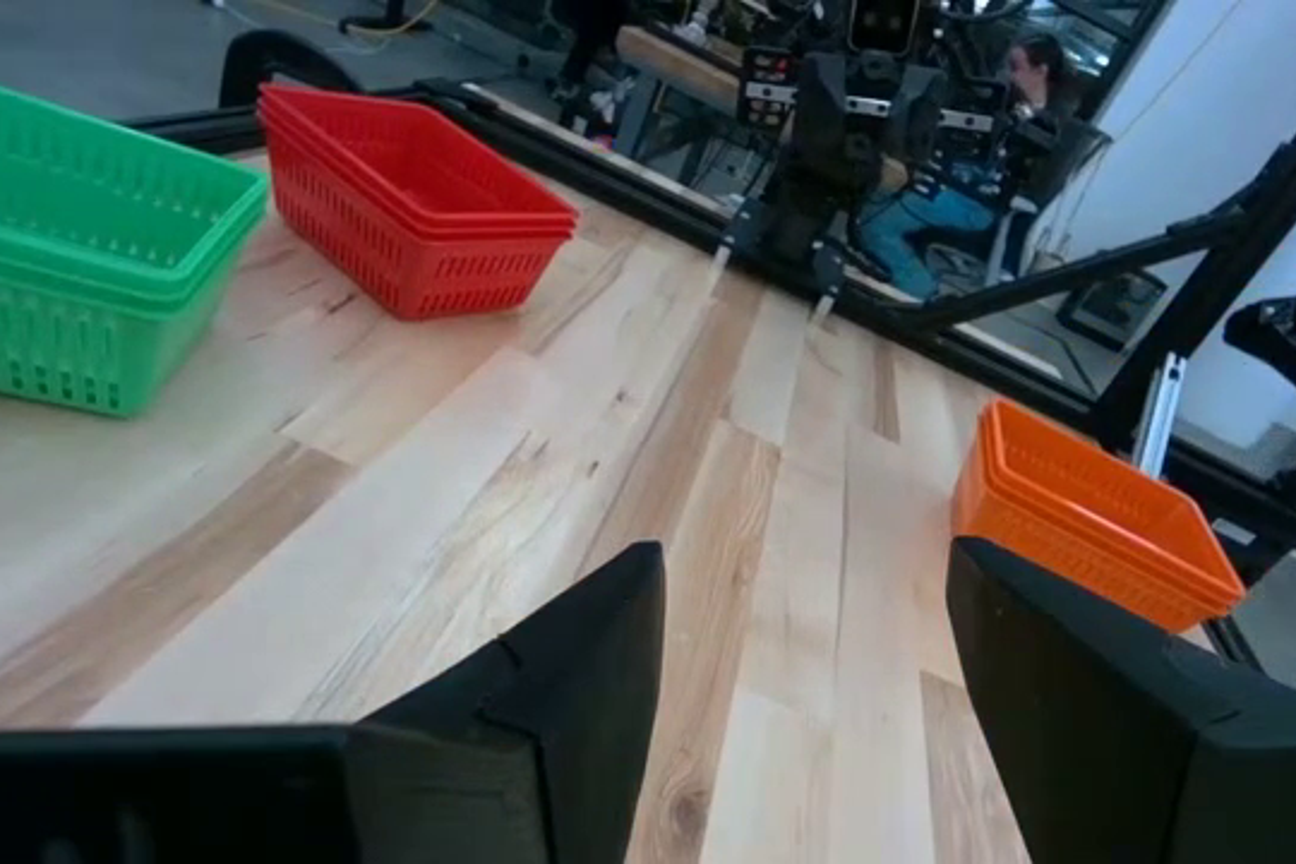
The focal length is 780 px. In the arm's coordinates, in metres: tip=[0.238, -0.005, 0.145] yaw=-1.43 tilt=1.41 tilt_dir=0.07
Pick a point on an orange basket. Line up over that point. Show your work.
Orange basket: at (1054, 500)
Going straight down, the gripper lands: below the image
Offset right in the image ≈ 0.224 m
Offset up in the image ≈ 0.273 m
Image right, in the arm's axes = (cos(yaw), sin(yaw)) = (cos(-1.43), sin(-1.43)) = (0.140, -0.990)
Image up, in the arm's axes = (-sin(yaw), cos(yaw)) = (0.990, 0.140)
Move = offset right * image right + offset up * image up = 0.224 * (0.140, -0.990) + 0.273 * (0.990, 0.140) = (0.302, -0.184) m
Goal = tip + move = (0.238, -0.005) + (0.302, -0.184) = (0.540, -0.189) m
Distance to move = sqrt(0.302^2 + (-0.184)^2) = 0.354 m
Already lined up (within 0.02 m)? 0.354 >= 0.02, so no
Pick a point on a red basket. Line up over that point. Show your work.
Red basket: at (442, 267)
Going straight down, the gripper lands: below the image
Offset right in the image ≈ -0.129 m
Offset up in the image ≈ 0.316 m
Image right, in the arm's axes = (cos(yaw), sin(yaw)) = (cos(-1.43), sin(-1.43)) = (0.140, -0.990)
Image up, in the arm's axes = (-sin(yaw), cos(yaw)) = (0.990, 0.140)
Move = offset right * image right + offset up * image up = -0.129 * (0.140, -0.990) + 0.316 * (0.990, 0.140) = (0.295, 0.172) m
Goal = tip + move = (0.238, -0.005) + (0.295, 0.172) = (0.533, 0.167) m
Distance to move = sqrt(0.295^2 + 0.172^2) = 0.341 m
Already lined up (within 0.02 m)? 0.341 >= 0.02, so no
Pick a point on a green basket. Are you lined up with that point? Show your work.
Green basket: at (111, 217)
Going straight down, the gripper lands: below the image
Offset right in the image ≈ -0.251 m
Offset up in the image ≈ 0.250 m
Image right, in the arm's axes = (cos(yaw), sin(yaw)) = (cos(-1.43), sin(-1.43)) = (0.140, -0.990)
Image up, in the arm's axes = (-sin(yaw), cos(yaw)) = (0.990, 0.140)
Move = offset right * image right + offset up * image up = -0.251 * (0.140, -0.990) + 0.250 * (0.990, 0.140) = (0.212, 0.283) m
Goal = tip + move = (0.238, -0.005) + (0.212, 0.283) = (0.450, 0.278) m
Distance to move = sqrt(0.212^2 + 0.283^2) = 0.354 m
Lined up (within 0.02 m)? 0.354 >= 0.02, so no
